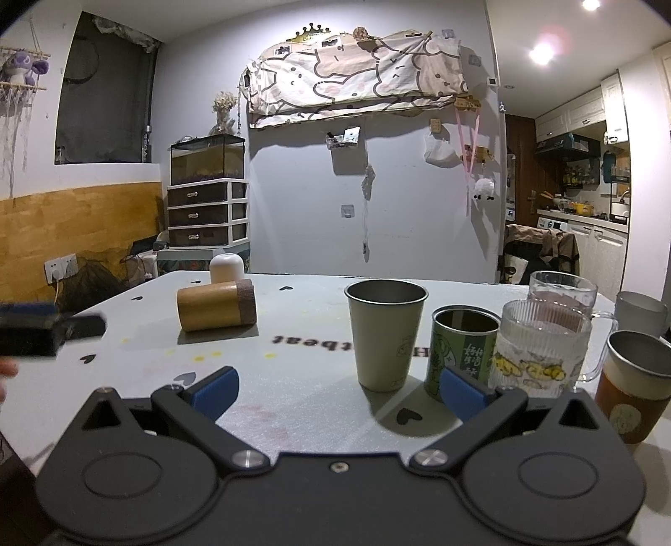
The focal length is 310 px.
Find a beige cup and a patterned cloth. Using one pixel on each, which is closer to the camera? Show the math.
Beige cup: at (385, 332), depth ≈ 29.0 cm
Patterned cloth: at (357, 80), depth ≈ 109.9 cm
Compare the depths: 29.0 < 109.9
Closer: beige cup
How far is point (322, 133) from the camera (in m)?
1.229
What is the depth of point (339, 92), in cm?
112.5
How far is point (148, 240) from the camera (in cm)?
138.5
